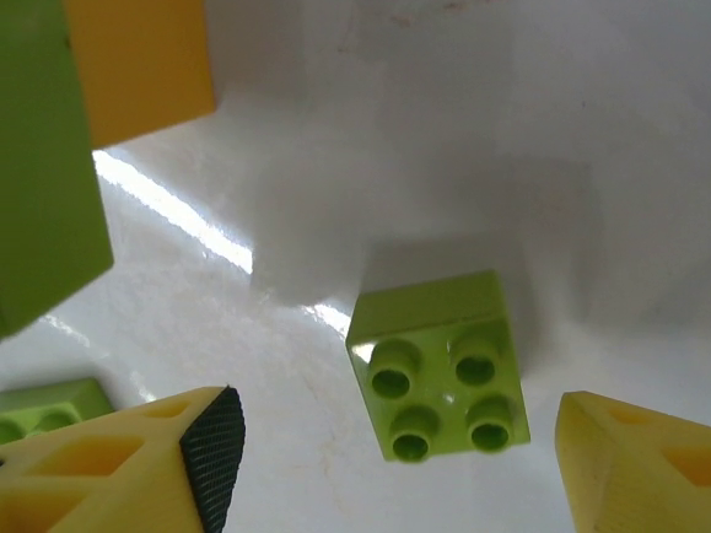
Would the lime-green square lego brick at pixel 439,369 need a longer hook than the larger lime brick at pixel 43,140 to pull it in to the camera?
yes
From the camera's viewpoint, should the lime-green square lego brick at pixel 439,369 be moved left or right to close the sideways gap to the orange brick at pixel 136,28?
left
If the lime-green square lego brick at pixel 439,369 were knocked directly away from the orange brick at pixel 136,28, would it slide toward the left or right edge of the picture?
right
A scanner reads this picture one horizontal line at a time, beginning with the bottom line. Which of the lime-green square lego brick at pixel 439,369 or the orange brick at pixel 136,28 does it reach first?
the lime-green square lego brick
If a flash went off at the camera, which object would its light reach first, the lime-green square lego brick at pixel 439,369 or the larger lime brick at pixel 43,140?
the larger lime brick
